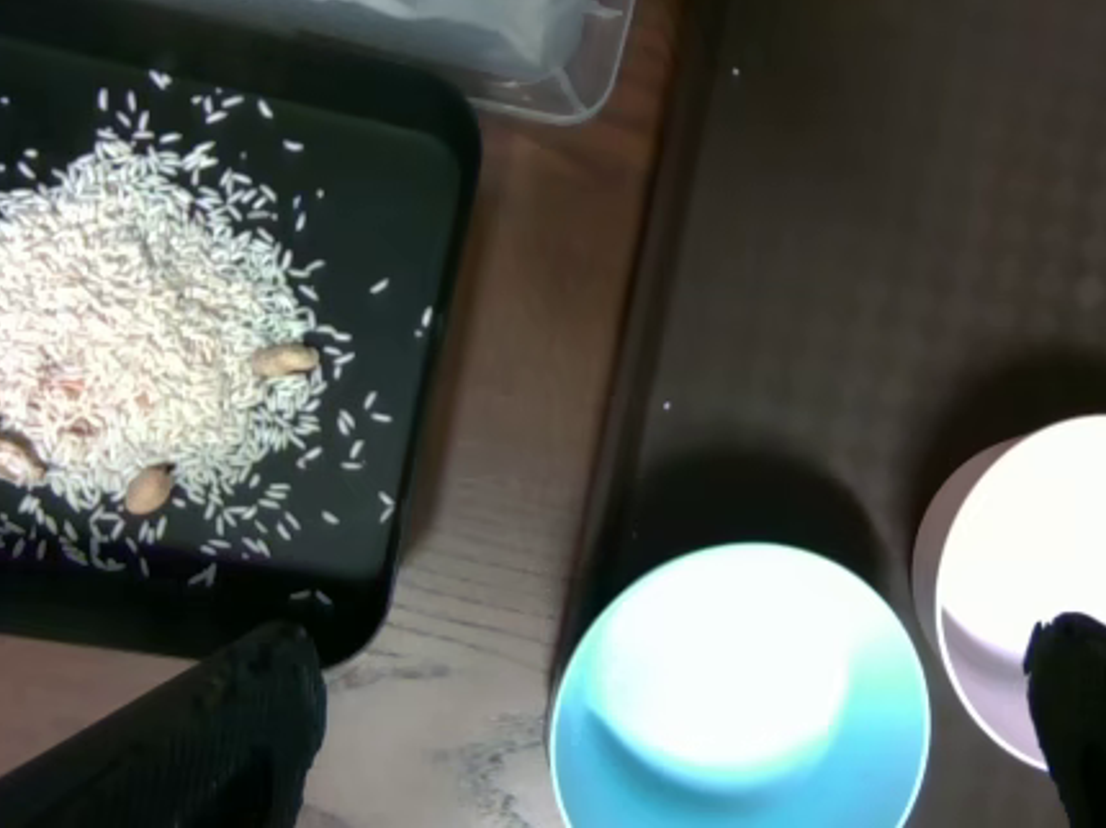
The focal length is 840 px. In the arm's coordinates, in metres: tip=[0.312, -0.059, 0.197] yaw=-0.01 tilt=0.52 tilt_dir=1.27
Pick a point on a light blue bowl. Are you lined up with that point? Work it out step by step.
Light blue bowl: at (742, 721)
Spot straight below the gripper: (570, 485)
Error right in the image: about 0.061 m
Error up in the image: about -0.083 m
Image right, in the arm's axes = (cos(yaw), sin(yaw)) = (cos(-0.01), sin(-0.01)) = (1.000, -0.010)
Image up, in the arm's axes = (-sin(yaw), cos(yaw)) = (0.010, 1.000)
Move = error right * image right + error up * image up = 0.061 * (1.000, -0.010) + (-0.083) * (0.010, 1.000) = (0.060, -0.084) m
Target = tip + move = (0.312, -0.059) + (0.060, -0.084) = (0.372, -0.143) m
Distance to move = sqrt(0.060^2 + (-0.084)^2) = 0.103 m
Lined up (within 0.02 m)? 0.103 >= 0.02, so no
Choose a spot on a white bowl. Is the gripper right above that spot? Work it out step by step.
White bowl: at (1089, 520)
Spot straight below the gripper: (570, 485)
Error right in the image: about 0.194 m
Error up in the image: about -0.013 m
Image right, in the arm's axes = (cos(yaw), sin(yaw)) = (cos(-0.01), sin(-0.01)) = (1.000, -0.010)
Image up, in the arm's axes = (-sin(yaw), cos(yaw)) = (0.010, 1.000)
Move = error right * image right + error up * image up = 0.194 * (1.000, -0.010) + (-0.013) * (0.010, 1.000) = (0.194, -0.015) m
Target = tip + move = (0.312, -0.059) + (0.194, -0.015) = (0.506, -0.074) m
Distance to move = sqrt(0.194^2 + (-0.015)^2) = 0.195 m
Lined up (within 0.02 m)? 0.195 >= 0.02, so no
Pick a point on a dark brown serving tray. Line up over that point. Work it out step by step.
Dark brown serving tray: at (934, 250)
Spot straight below the gripper: (570, 485)
Error right in the image: about 0.136 m
Error up in the image: about 0.088 m
Image right, in the arm's axes = (cos(yaw), sin(yaw)) = (cos(-0.01), sin(-0.01)) = (1.000, -0.010)
Image up, in the arm's axes = (-sin(yaw), cos(yaw)) = (0.010, 1.000)
Move = error right * image right + error up * image up = 0.136 * (1.000, -0.010) + 0.088 * (0.010, 1.000) = (0.137, 0.087) m
Target = tip + move = (0.312, -0.059) + (0.137, 0.087) = (0.449, 0.028) m
Distance to move = sqrt(0.137^2 + 0.087^2) = 0.162 m
Lined up already (within 0.02 m)? 0.162 >= 0.02, so no
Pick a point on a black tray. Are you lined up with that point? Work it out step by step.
Black tray: at (14, 45)
Spot straight below the gripper: (570, 485)
Error right in the image: about -0.185 m
Error up in the image: about 0.144 m
Image right, in the arm's axes = (cos(yaw), sin(yaw)) = (cos(-0.01), sin(-0.01)) = (1.000, -0.010)
Image up, in the arm's axes = (-sin(yaw), cos(yaw)) = (0.010, 1.000)
Move = error right * image right + error up * image up = -0.185 * (1.000, -0.010) + 0.144 * (0.010, 1.000) = (-0.184, 0.146) m
Target = tip + move = (0.312, -0.059) + (-0.184, 0.146) = (0.128, 0.087) m
Distance to move = sqrt((-0.184)^2 + 0.146^2) = 0.235 m
Lined up (within 0.02 m)? 0.235 >= 0.02, so no
